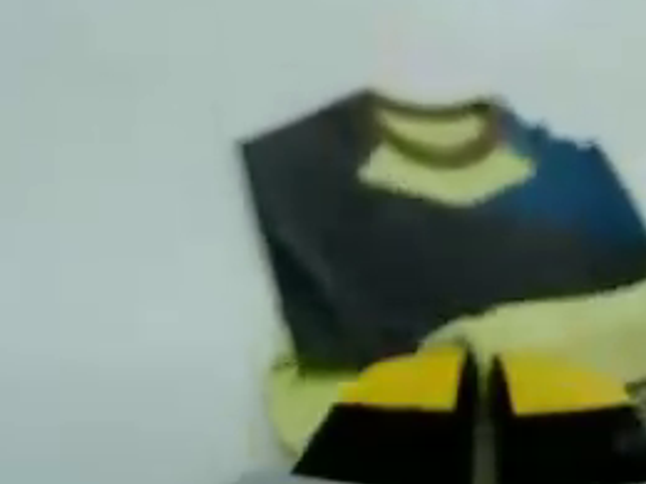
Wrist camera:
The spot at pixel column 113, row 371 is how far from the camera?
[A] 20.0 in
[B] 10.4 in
B
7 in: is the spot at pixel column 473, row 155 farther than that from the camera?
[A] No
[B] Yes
B
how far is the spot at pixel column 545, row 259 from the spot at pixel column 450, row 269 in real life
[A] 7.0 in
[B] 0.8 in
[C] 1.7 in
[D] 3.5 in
D
